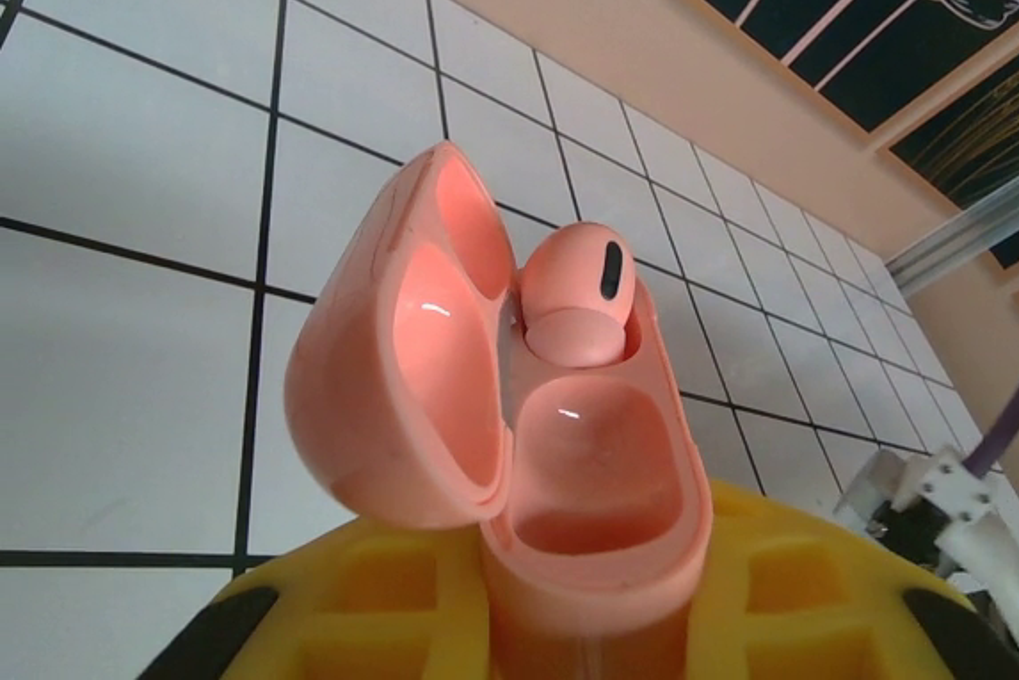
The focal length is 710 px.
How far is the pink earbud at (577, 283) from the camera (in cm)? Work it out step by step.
Physical span ≈ 1.9 cm
Edge pixels: (577, 223), (577, 367)
Span in the image = 367 - 223 = 144 px
Distance from the camera = focal length × physical span / span in the image = 710 × 1.9 / 144 = 9.4 cm
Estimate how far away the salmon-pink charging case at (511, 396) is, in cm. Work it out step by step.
Physical span ≈ 4.2 cm
Edge pixels: (330, 280), (710, 525)
Span in the image = √((710 - 330)² + (525 - 280)²) = 452 px
Distance from the camera = focal length × physical span / span in the image = 710 × 4.2 / 452 = 6.6 cm
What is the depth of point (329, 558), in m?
0.069
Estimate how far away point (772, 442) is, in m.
0.456
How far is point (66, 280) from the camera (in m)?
0.220
